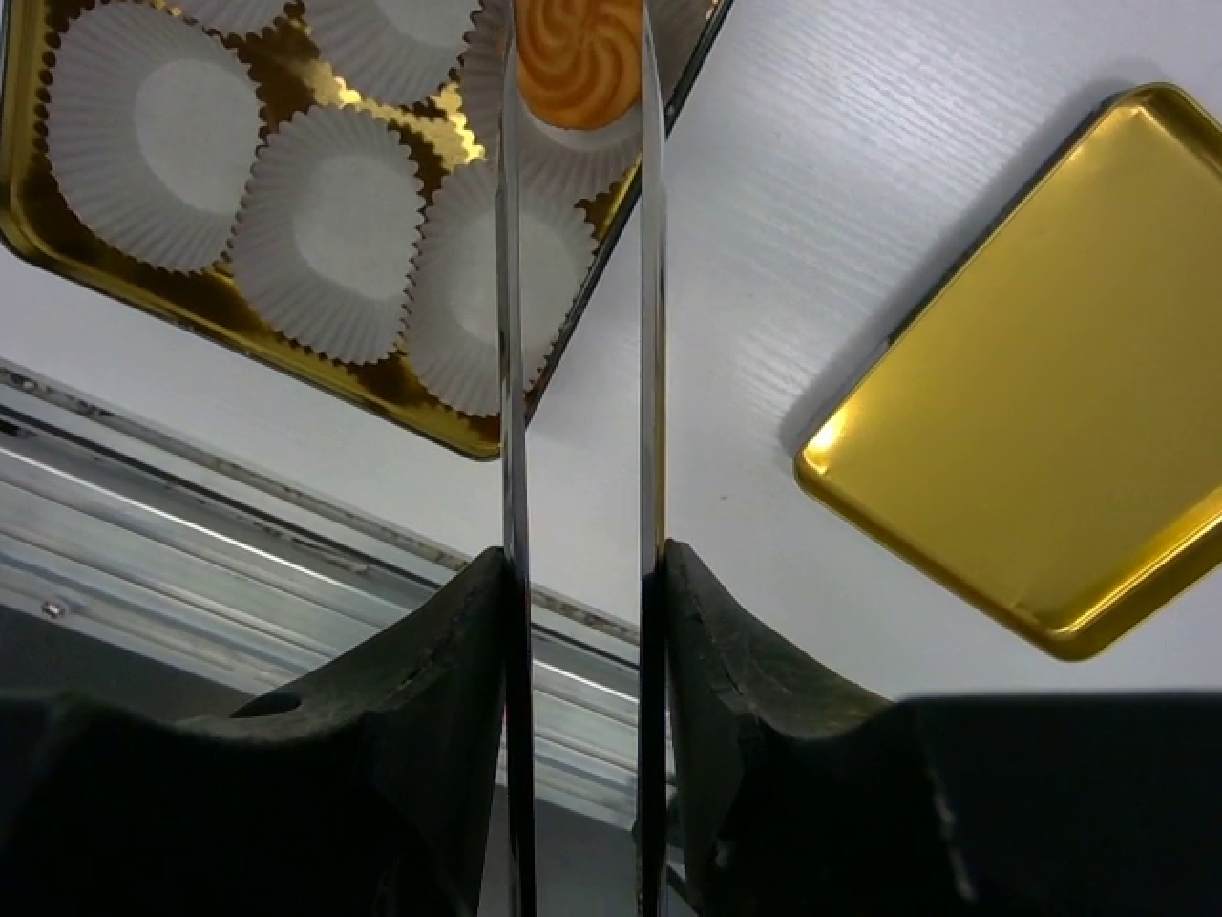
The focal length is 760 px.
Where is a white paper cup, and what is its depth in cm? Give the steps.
Pixel: (333, 211)
Edge pixels: (305, 347), (350, 106)
Span in the image = sqrt((350 - 305)**2 + (347 - 106)**2) = 245 px
True span ~ 7.6 cm
Depth = focal length * true span / span in the image = 760 * 7.6 / 245 = 23.6 cm
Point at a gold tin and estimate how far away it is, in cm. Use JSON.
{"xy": [1028, 440], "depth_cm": 29.5}
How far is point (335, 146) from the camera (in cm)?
22.7
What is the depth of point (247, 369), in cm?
29.6
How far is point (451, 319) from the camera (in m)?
0.26
